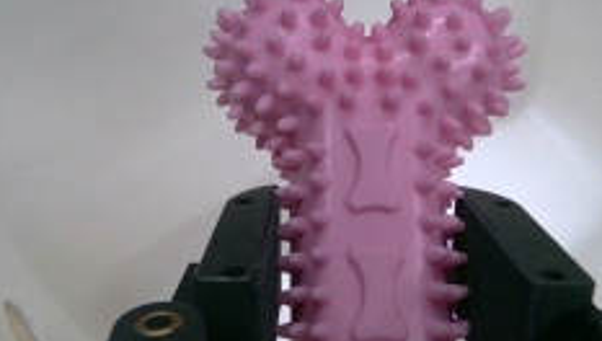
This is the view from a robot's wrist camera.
* **the point at (326, 60) distance from viewpoint (centimetres):** 8.6
* **the point at (1, 220) depth estimate (centimetres):** 16.2
* **the point at (363, 11) camera range (centimetres):** 23.2
* **camera depth of the point at (479, 99) (centimetres):** 9.0
* **the point at (461, 89) depth value (centimetres):** 8.8
* **distance camera to the point at (189, 321) (centimetres):** 6.8
* **3D distance between the point at (461, 89) and the point at (326, 60) (centimetres):** 2.1
* **depth to the point at (332, 68) (centimetres):** 8.6
